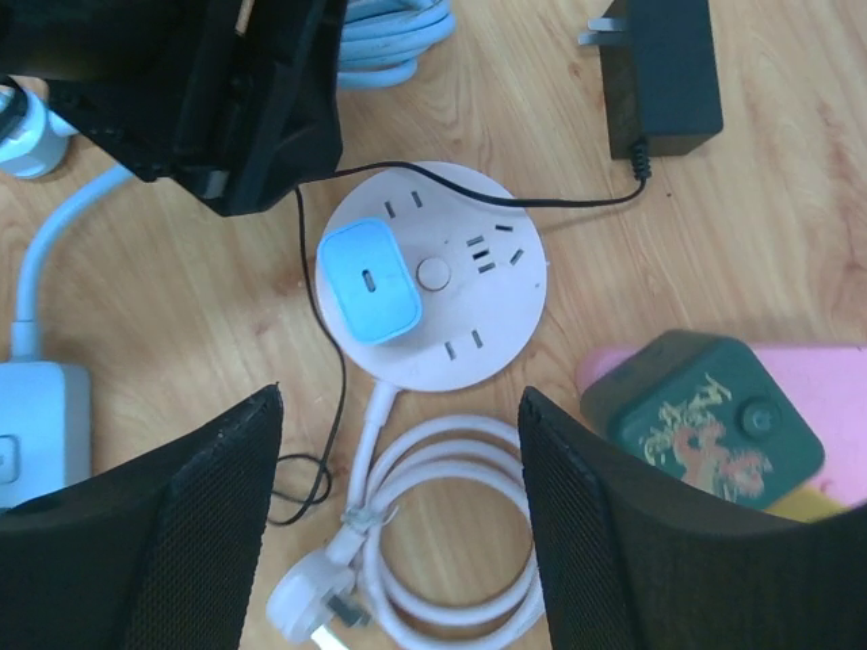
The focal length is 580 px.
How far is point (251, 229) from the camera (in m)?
0.274
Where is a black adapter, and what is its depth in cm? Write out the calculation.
Pixel: (664, 68)
Endpoints: (604, 83), (716, 69)
Size in pixels = sqrt((716 - 604)**2 + (83 - 69)**2) = 113 px
Actual size ~ 5.1 cm
Distance from the camera = focal length * actual size / size in pixels = 580 * 5.1 / 113 = 26.2 cm
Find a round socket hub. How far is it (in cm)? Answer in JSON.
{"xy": [491, 291], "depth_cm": 25.2}
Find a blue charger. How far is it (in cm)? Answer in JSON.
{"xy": [369, 282], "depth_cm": 20.2}
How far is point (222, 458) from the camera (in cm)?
10.2
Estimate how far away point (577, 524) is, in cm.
8.6
